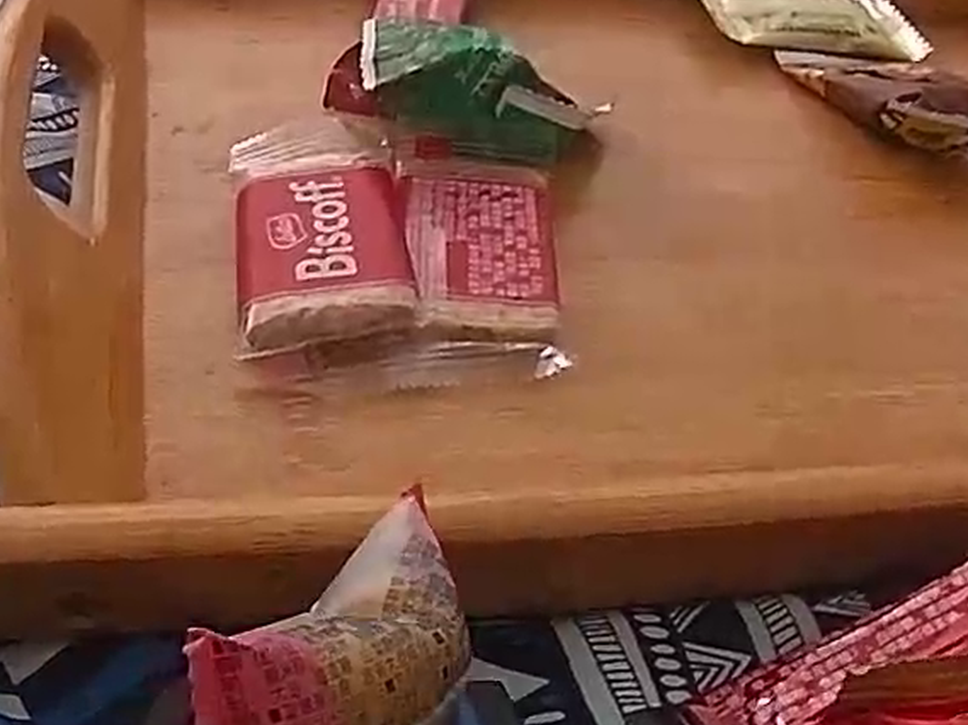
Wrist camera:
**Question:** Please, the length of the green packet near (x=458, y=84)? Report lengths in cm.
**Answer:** Approx. 5.9 cm

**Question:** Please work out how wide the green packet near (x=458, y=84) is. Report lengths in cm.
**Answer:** Approx. 2.8 cm

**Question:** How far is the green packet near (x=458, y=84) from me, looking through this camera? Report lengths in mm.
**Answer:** Approx. 290 mm

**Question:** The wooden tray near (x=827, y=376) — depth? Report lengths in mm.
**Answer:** Approx. 258 mm

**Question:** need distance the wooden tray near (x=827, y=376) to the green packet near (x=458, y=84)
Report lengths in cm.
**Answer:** Approx. 10.8 cm

